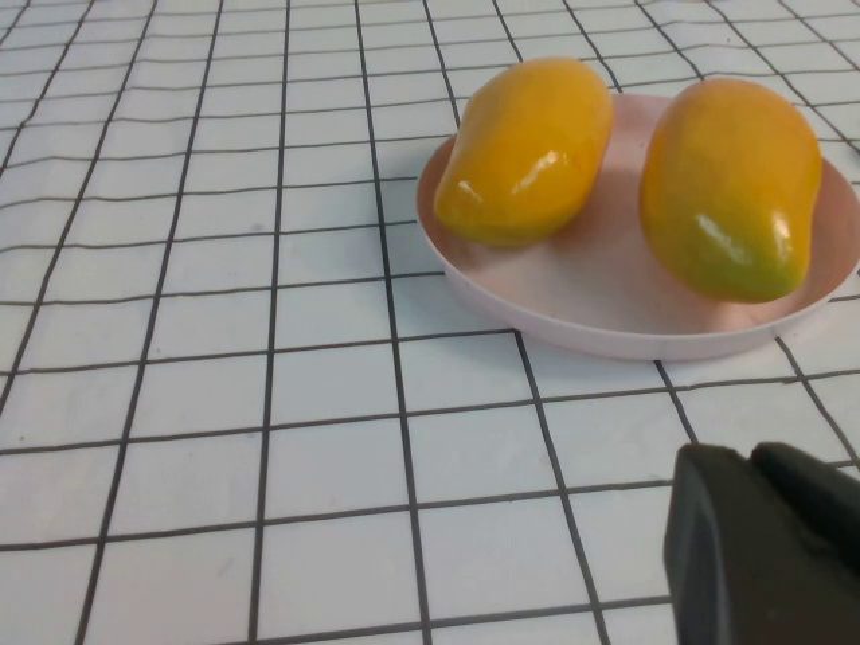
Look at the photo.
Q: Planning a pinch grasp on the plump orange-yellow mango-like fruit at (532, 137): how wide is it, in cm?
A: 6.1 centimetres
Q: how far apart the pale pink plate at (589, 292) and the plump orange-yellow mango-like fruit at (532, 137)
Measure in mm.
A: 66 millimetres
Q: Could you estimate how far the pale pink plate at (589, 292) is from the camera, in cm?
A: 33.0 centimetres
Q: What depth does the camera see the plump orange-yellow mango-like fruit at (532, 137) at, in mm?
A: 321 millimetres
